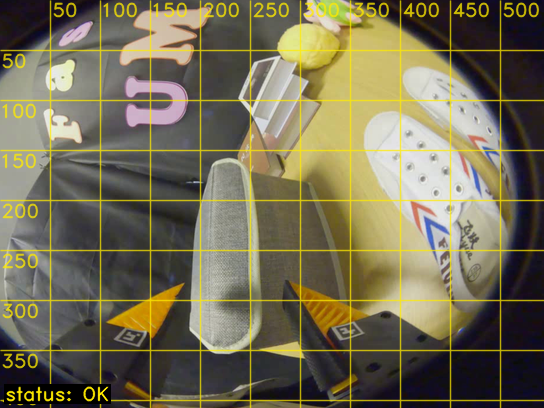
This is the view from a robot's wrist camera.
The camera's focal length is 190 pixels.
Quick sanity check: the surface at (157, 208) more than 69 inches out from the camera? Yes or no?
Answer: No.
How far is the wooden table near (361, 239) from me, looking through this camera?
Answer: Roughly 9.6 inches.
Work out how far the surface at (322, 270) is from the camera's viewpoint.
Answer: Roughly 9.1 inches.
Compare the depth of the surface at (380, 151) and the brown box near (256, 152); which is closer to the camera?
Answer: The surface at (380, 151).
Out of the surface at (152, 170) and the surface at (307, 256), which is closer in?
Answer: The surface at (307, 256).
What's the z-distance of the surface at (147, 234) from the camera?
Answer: Roughly 32.0 inches.
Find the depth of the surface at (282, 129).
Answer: Roughly 15.9 inches.
